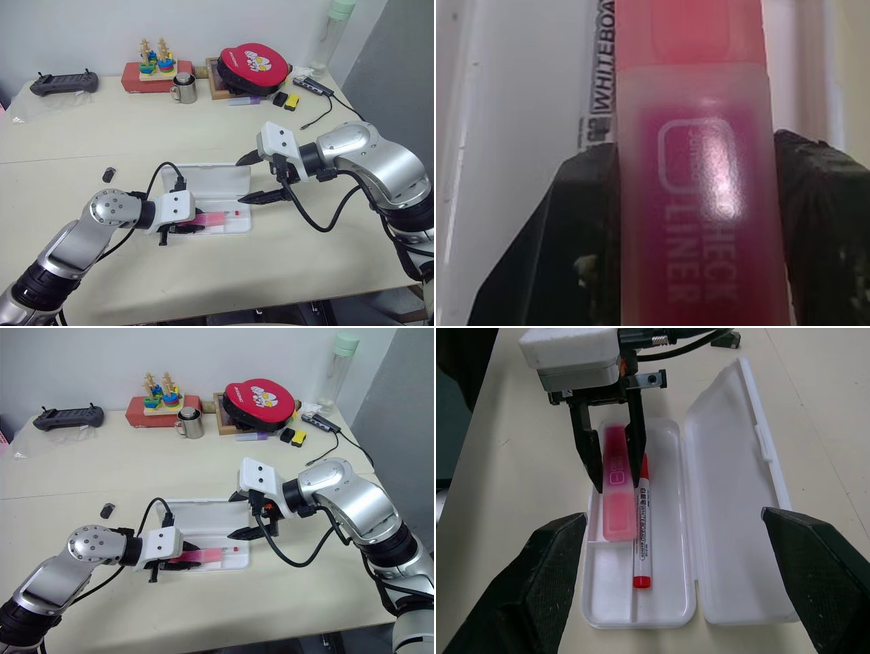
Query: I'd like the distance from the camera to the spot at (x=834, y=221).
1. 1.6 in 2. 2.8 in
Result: 2
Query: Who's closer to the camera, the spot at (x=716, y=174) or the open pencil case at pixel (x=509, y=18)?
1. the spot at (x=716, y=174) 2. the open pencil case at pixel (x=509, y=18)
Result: 1
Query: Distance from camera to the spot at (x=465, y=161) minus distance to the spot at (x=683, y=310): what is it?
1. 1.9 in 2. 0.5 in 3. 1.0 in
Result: 1
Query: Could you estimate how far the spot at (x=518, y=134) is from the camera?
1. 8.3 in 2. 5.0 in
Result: 2
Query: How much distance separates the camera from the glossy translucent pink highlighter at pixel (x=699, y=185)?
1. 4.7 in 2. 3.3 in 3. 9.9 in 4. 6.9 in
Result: 2
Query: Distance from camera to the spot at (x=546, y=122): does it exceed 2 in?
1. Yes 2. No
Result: 1
